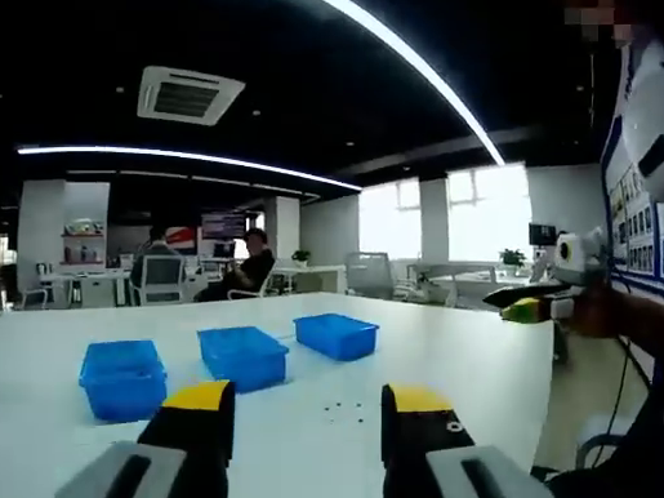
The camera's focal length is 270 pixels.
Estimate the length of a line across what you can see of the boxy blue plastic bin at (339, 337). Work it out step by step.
Actual span ≈ 17.8 cm
Edge pixels: (295, 325), (374, 347)
Span in the image = √((374 − 295)² + (347 − 325)²) = 82 px
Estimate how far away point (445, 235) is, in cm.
446.2
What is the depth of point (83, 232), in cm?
288.5
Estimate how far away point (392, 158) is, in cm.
420.2
